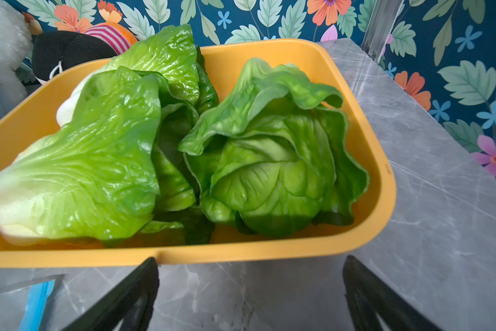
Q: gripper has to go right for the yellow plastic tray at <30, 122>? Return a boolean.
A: False
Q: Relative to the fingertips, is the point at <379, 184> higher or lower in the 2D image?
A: Higher
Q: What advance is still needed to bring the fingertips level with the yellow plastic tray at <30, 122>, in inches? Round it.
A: About 5 inches
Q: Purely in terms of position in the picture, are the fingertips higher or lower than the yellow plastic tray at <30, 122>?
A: Lower
